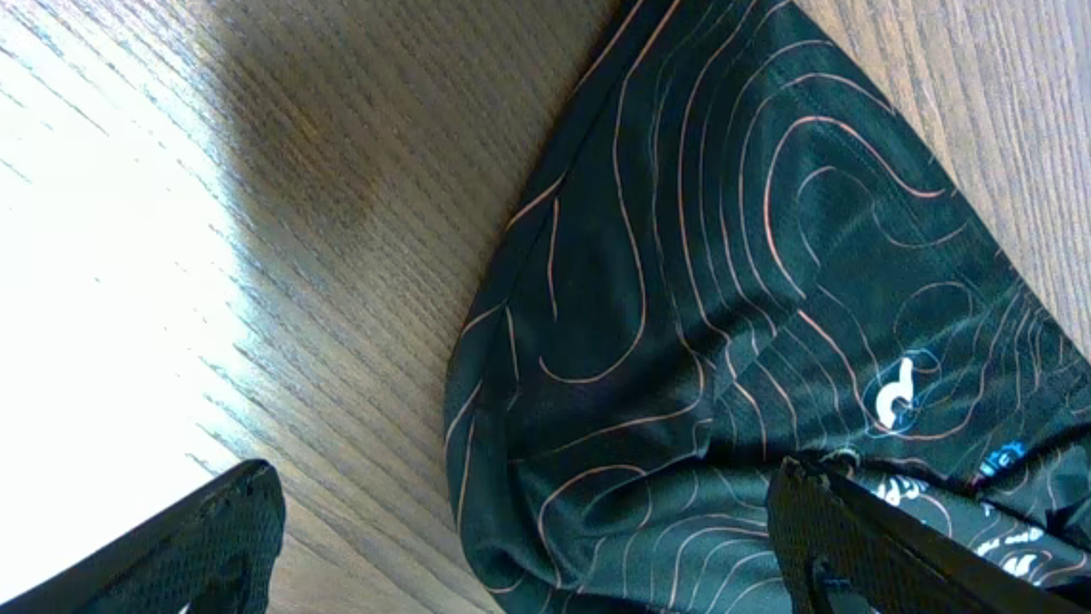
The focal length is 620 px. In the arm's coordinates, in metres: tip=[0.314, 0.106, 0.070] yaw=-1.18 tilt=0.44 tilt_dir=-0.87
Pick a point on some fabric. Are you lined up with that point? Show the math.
Fabric: pixel (755, 305)
Going straight down, the gripper lands at: (396, 303)
Error right in the picture ≈ 0.120 m
Error up in the picture ≈ -0.016 m
Picture right, in the arm's axes = (cos(yaw), sin(yaw)) = (cos(-1.18), sin(-1.18)) = (0.381, -0.925)
Picture up, in the arm's axes = (-sin(yaw), cos(yaw)) = (0.925, 0.381)
Move = error right * picture right + error up * picture up = 0.120 * (0.381, -0.925) + (-0.016) * (0.925, 0.381) = (0.031, -0.117) m
New position = tip + move = (0.314, 0.106) + (0.031, -0.117) = (0.345, -0.011) m
Length of the move = sqrt(0.031^2 + (-0.117)^2) = 0.121 m
Lined up (within 0.02 m)? 0.121 >= 0.02, so no
